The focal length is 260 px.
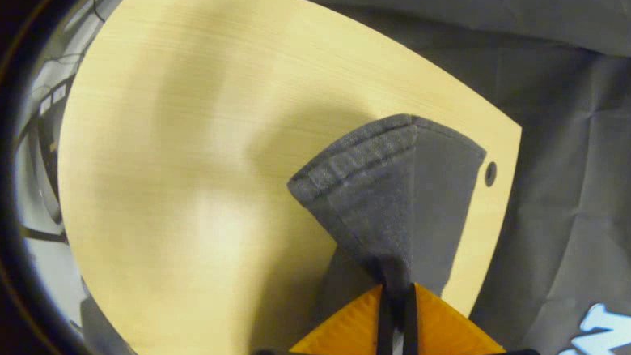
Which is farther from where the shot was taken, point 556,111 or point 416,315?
point 556,111

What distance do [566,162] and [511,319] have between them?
628 mm

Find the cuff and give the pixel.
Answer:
(353, 163)

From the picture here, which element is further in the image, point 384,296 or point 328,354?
point 384,296

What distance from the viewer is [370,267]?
0.502ft

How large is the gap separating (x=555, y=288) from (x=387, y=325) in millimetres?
807

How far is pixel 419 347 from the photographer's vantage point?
7.0cm

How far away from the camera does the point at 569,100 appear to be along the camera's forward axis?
51.2 cm

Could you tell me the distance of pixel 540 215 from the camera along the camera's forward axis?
551 millimetres

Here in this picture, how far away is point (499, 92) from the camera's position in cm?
75.8

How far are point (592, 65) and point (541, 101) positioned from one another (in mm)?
311

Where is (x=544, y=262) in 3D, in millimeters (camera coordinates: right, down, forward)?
(659, 309, 499)

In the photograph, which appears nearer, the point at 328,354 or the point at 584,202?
the point at 328,354

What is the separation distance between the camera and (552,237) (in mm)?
501

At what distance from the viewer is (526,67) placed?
66.9cm

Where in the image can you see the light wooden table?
(184,122)

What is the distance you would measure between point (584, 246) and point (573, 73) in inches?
28.44

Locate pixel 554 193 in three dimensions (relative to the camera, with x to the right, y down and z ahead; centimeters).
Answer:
(71.3, 6.2, 52.7)

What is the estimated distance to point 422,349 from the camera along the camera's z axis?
0.068 meters
